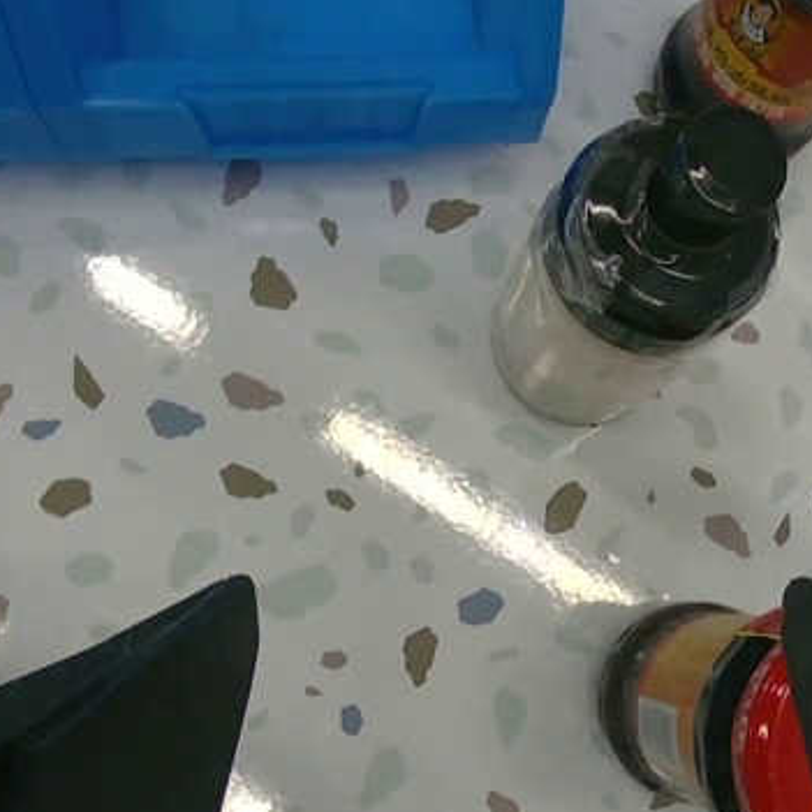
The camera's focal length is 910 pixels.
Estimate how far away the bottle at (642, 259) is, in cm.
22.3
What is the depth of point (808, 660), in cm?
13.5
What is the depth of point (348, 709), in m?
0.303
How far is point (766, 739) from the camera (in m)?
0.187
